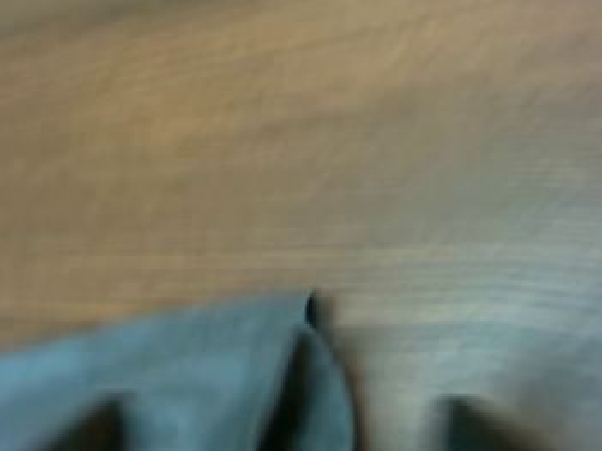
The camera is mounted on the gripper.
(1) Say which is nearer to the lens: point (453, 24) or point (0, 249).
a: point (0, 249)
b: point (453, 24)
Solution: b
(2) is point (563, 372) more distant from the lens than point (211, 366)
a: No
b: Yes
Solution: a
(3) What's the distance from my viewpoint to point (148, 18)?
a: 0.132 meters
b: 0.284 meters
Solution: b
